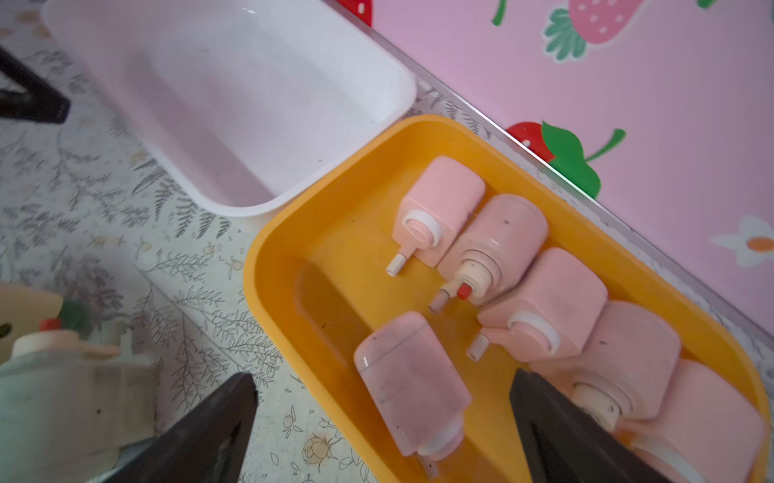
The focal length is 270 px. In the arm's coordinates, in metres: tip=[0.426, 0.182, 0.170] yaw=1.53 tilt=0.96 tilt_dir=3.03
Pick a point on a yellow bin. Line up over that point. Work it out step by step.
Yellow bin: at (321, 292)
Where the gripper would land: (370, 392)
Offset right in the image: about -0.045 m
Offset up in the image: about 0.078 m
Image right, in the arm's axes = (cos(yaw), sin(yaw)) = (cos(1.53), sin(1.53)) = (0.041, 0.999)
Image up, in the arm's axes = (-sin(yaw), cos(yaw)) = (-0.999, 0.041)
Move = offset right * image right + offset up * image up = -0.045 * (0.041, 0.999) + 0.078 * (-0.999, 0.041) = (-0.080, -0.042) m
Target = tip + move = (0.426, 0.182) + (-0.080, -0.042) = (0.346, 0.140) m
Distance to move = sqrt((-0.080)^2 + (-0.042)^2) = 0.090 m
Lined up before the move (within 0.02 m)? 0.090 >= 0.02, so no
